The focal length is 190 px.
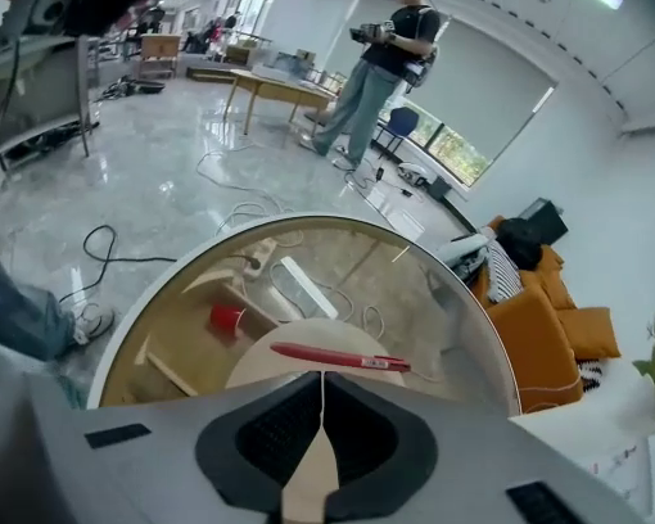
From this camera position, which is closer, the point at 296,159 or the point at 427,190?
the point at 296,159

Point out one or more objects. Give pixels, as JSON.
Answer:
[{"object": "table", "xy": [247, 364]}, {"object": "red pen", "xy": [340, 357]}]

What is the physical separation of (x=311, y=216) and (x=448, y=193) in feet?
10.106

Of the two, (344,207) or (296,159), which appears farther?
(296,159)

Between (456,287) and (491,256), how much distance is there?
1.050 m

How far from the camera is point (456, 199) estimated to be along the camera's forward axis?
2527 millimetres

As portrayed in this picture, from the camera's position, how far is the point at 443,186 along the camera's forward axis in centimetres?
243.8

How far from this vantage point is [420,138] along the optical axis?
2668 millimetres

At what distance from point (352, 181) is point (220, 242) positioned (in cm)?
156.8

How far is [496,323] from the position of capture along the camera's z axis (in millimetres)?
646

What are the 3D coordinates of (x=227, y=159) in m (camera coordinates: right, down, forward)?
(-0.605, -0.637, 1.063)

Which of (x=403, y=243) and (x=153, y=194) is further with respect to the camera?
(x=153, y=194)

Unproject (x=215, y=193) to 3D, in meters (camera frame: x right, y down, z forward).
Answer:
(-0.538, -0.339, 0.847)

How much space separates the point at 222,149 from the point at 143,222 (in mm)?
785

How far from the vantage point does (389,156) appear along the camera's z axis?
2.886 m

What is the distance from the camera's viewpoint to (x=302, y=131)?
195.2cm

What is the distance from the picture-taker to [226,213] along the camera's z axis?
0.799 m

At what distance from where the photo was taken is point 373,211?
1393 mm
